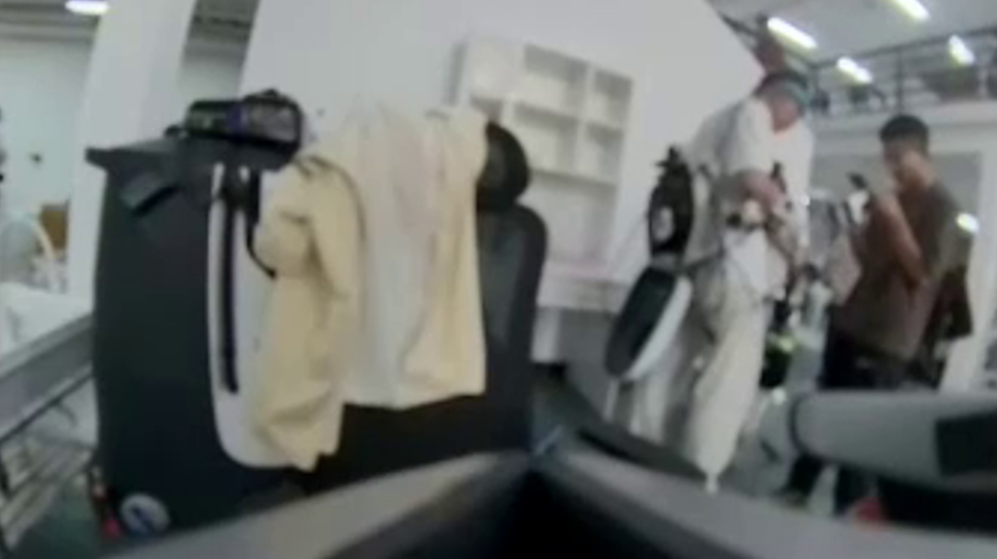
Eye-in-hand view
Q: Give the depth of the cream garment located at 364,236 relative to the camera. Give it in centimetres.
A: 60.9 cm
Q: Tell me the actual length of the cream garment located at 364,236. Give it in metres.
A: 0.443 m
